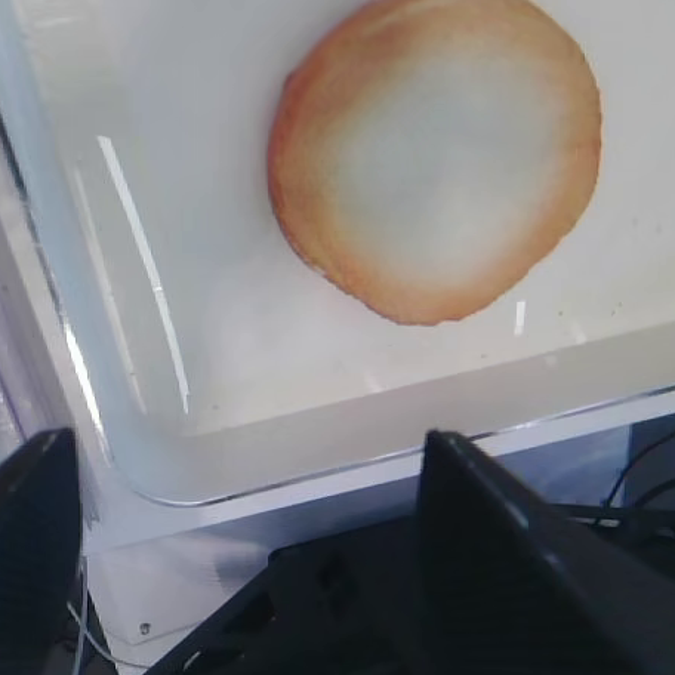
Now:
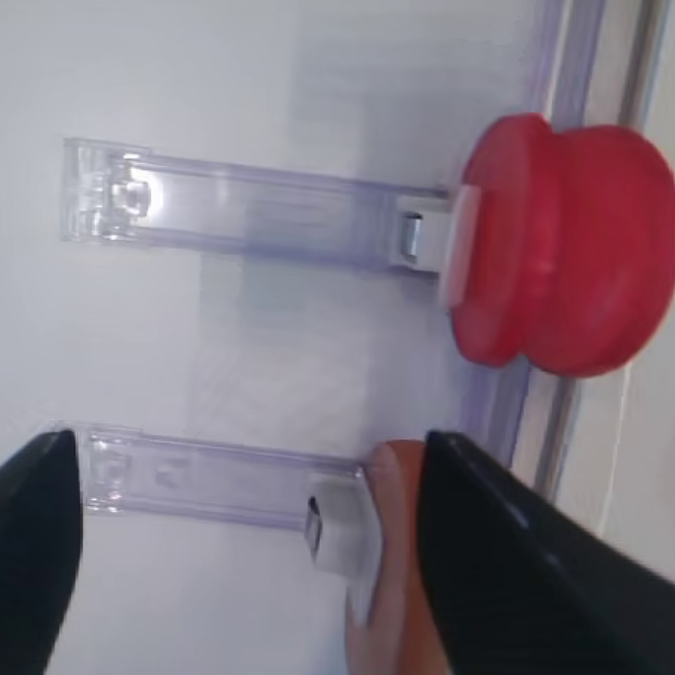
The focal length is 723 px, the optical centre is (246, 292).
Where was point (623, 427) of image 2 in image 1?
[162, 188]
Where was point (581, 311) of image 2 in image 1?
out of view
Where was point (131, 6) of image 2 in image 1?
out of view
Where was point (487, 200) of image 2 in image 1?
out of view
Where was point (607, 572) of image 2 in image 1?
on the gripper
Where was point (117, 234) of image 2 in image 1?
out of view
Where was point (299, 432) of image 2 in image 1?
out of view
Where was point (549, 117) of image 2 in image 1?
out of view
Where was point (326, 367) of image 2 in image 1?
out of view
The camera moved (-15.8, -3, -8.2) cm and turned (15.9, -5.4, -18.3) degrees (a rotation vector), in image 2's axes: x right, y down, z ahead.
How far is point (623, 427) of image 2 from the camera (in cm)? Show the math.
Same point in image 1: (162, 188)
Lens distortion: small
With the camera's turn undone = (162, 188) rotated by (-15.9, 5.4, 18.3) degrees = (235, 377)
Disparity in x = 235 - 623 = -388 px
Pixels from centre = 235 - 246 = -11 px
Depth = (focal length × move right - pixels from centre × move ahead) / disparity = (723 × (-15.8) - (-11) × (-8.2)) / (-388) = (-11423.4 - 90.2) / (-388) = -11513.6 / (-388) = 29.7 cm
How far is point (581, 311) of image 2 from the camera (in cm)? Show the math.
Same point in image 1: out of view, so can't triangulate
Estimated depth ≈ 21.3 cm
